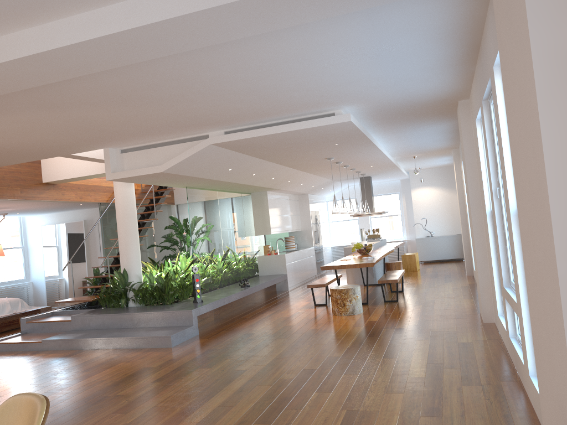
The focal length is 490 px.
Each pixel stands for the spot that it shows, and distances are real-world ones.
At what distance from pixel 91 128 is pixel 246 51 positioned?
2643mm

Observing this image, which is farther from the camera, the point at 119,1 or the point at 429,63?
the point at 429,63

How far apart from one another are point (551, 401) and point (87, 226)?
11808 millimetres

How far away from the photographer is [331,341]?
227 inches

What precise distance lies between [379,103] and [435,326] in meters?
2.77

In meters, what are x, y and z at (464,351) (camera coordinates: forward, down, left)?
(4.79, 1.35, -1.77)

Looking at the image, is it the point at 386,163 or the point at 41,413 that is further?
the point at 386,163

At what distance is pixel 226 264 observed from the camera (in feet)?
31.6

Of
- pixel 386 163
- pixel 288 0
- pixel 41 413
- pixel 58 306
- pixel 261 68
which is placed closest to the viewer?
pixel 41 413

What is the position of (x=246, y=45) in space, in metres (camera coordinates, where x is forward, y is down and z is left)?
(3.55, -1.21, 0.27)

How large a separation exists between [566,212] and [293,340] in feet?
16.0

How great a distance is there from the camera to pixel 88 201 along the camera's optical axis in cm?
950

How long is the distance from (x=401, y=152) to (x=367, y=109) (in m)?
4.43

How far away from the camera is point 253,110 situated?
215 inches

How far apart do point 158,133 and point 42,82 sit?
2476mm

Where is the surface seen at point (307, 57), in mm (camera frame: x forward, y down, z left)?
(3917, -1239, -192)

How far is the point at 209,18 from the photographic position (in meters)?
2.87

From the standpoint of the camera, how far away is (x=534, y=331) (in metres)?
2.02

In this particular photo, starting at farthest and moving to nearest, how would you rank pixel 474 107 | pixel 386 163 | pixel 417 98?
1. pixel 386 163
2. pixel 417 98
3. pixel 474 107

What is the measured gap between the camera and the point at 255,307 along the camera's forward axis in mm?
8889

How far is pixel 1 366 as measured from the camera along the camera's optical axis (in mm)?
6201

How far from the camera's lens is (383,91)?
5.20 metres

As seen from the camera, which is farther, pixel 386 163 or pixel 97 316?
pixel 386 163
